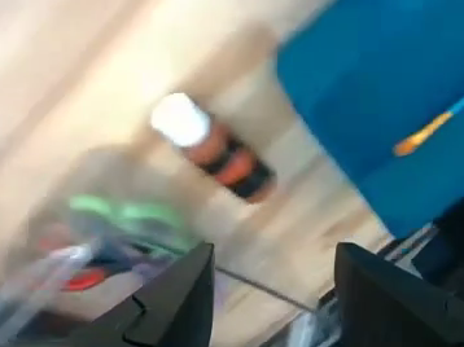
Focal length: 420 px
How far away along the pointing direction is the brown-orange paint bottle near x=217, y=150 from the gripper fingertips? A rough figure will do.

0.16m

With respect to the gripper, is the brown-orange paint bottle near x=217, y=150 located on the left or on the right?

left

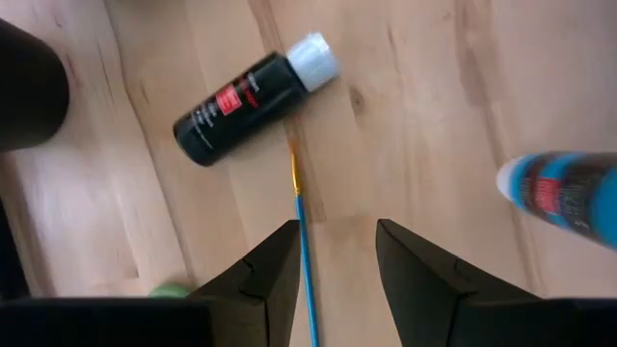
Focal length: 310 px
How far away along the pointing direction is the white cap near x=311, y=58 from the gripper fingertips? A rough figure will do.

0.08m

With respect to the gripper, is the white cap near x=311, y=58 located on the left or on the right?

left

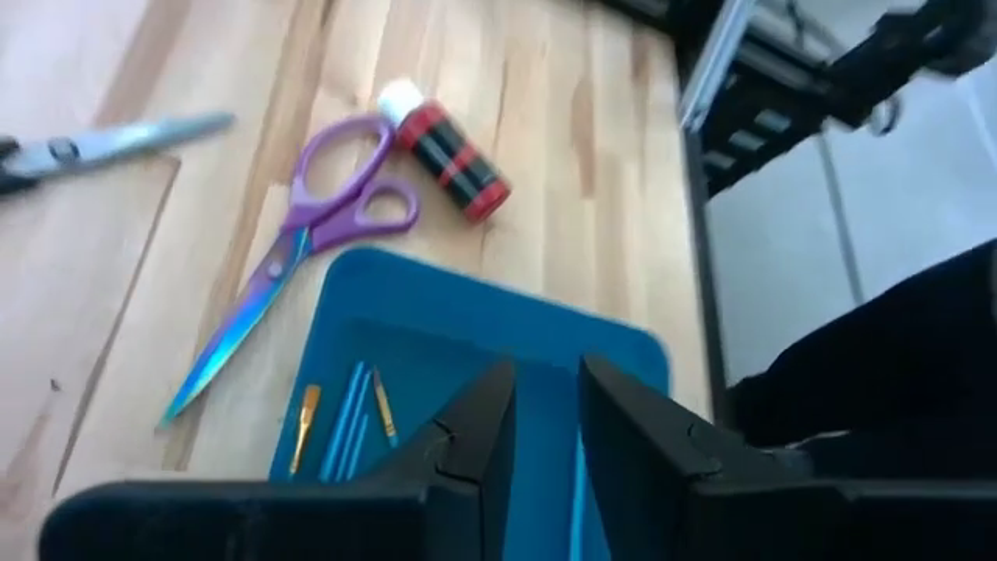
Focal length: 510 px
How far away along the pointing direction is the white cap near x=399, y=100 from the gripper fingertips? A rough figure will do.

0.23m

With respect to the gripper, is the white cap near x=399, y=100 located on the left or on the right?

left

